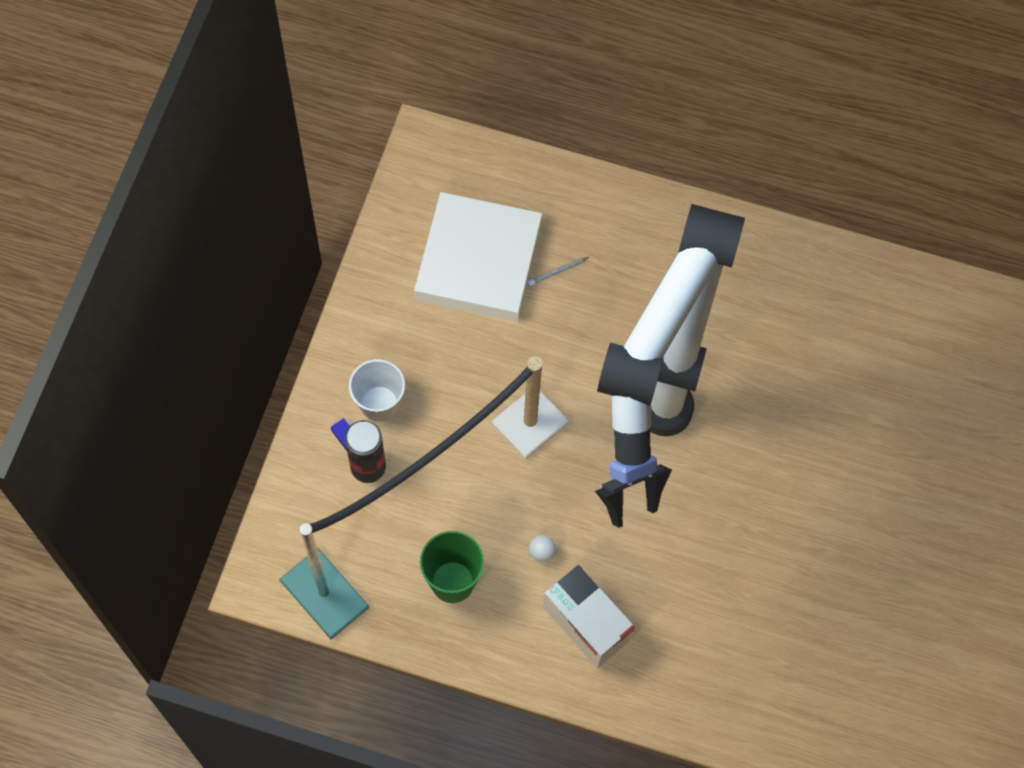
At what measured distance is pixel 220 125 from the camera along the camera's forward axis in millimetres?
2759

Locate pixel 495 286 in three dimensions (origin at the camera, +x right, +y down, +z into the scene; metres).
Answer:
(-0.025, -0.149, 2.839)

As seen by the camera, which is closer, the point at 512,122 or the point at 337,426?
the point at 337,426

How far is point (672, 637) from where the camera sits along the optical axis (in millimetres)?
2683

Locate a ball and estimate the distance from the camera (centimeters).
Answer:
(542, 548), 268.7 centimeters

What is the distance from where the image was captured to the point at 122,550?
291.0 cm

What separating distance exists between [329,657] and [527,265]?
967 mm

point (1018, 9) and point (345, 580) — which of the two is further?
point (1018, 9)

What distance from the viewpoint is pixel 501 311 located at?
9.300ft

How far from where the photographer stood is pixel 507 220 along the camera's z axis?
2881 mm

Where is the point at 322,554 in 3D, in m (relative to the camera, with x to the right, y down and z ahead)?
(-0.275, 0.247, 2.703)

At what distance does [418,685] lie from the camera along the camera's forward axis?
3.42 meters

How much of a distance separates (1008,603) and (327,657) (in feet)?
4.26

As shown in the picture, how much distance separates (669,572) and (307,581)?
20.69 inches

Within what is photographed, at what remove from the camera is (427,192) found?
2.94 meters

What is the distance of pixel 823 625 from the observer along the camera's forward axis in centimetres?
269.3

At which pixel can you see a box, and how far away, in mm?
[478,257], 2857 mm

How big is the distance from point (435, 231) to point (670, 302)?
0.67 meters

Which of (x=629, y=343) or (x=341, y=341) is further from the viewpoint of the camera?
(x=341, y=341)
